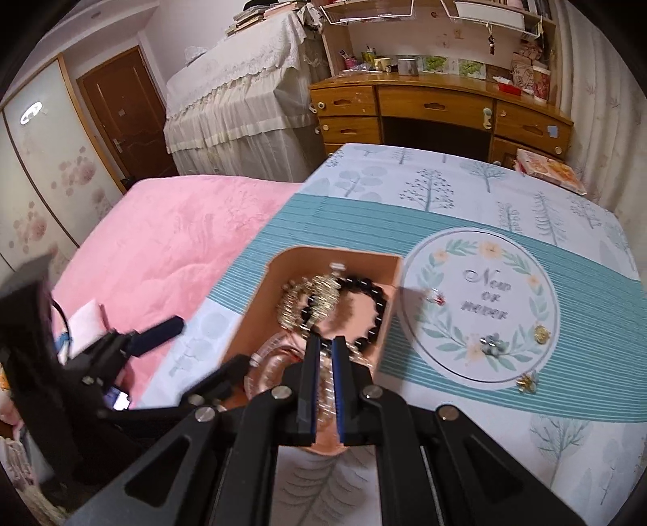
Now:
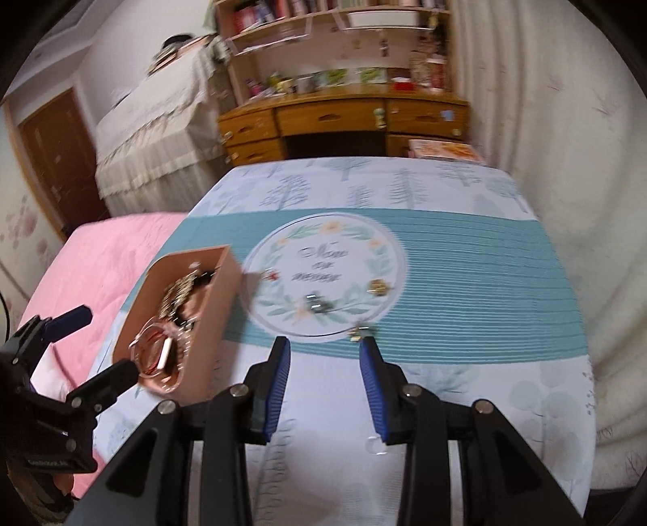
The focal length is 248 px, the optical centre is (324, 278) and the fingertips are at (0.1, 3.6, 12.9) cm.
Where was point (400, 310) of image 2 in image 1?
[560, 364]
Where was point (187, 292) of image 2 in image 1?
[332, 303]
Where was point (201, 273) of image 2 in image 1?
[345, 278]
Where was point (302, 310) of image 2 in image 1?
[475, 350]
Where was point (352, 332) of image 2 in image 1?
[520, 381]
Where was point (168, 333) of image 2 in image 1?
[301, 351]
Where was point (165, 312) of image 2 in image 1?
[294, 322]
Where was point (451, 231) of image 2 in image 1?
[591, 282]
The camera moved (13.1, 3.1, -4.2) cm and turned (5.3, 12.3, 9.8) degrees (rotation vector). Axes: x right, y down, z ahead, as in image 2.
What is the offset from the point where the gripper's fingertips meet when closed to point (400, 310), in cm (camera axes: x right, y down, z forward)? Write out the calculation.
Match in image 1: (560, 364)
Lens distortion: too large to triangulate
Estimated depth: about 24.0 cm
Right of the camera: about 7.7 cm
Down from the camera: about 3.2 cm
Offset = (right, down, depth) - fingertips = (7.7, 3.2, 24.0) - (0.1, 3.6, 12.9) = (7.6, -0.4, 11.1) cm
Is that point where the fingertips would close? no
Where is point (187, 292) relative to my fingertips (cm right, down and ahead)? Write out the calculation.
Match in image 1: (332, 303)
Lens distortion: too large to triangulate
Estimated depth: about 26.9 cm
Right of the camera: about -16.8 cm
Down from the camera: about 1.7 cm
Offset = (right, down, depth) - fingertips = (-16.8, 1.7, 26.9) - (0.1, 3.6, 12.9) = (-16.9, -1.9, 14.0) cm
Is that point where the fingertips would close? no
